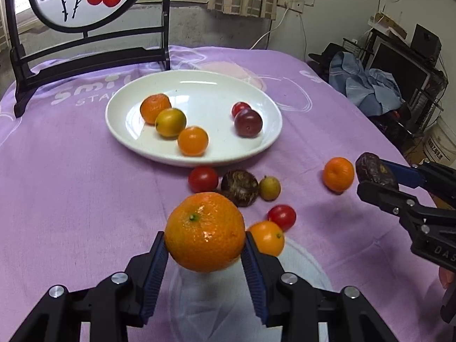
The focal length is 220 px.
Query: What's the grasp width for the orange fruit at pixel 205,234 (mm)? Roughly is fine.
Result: About 42 millimeters
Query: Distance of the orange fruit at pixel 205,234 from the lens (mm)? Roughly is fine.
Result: About 100 millimeters
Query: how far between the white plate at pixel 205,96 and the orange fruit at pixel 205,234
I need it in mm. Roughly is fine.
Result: About 315 millimeters
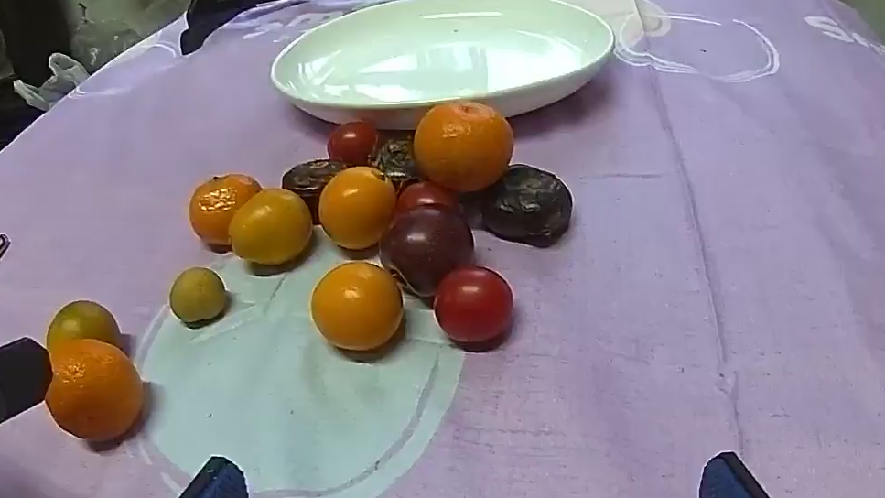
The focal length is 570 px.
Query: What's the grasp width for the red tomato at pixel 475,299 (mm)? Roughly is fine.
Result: About 30 millimeters
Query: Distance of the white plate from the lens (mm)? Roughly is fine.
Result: About 429 millimeters
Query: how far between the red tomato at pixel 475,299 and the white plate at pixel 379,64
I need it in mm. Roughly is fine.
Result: About 303 millimeters
